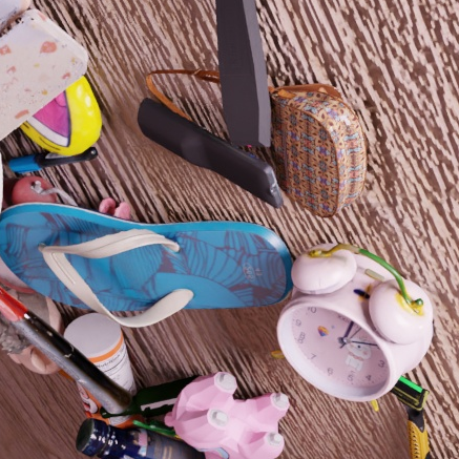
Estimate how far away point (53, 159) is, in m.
0.897
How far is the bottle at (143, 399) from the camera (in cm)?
101.6
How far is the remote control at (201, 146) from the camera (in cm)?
73.8
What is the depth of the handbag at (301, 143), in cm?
71.4
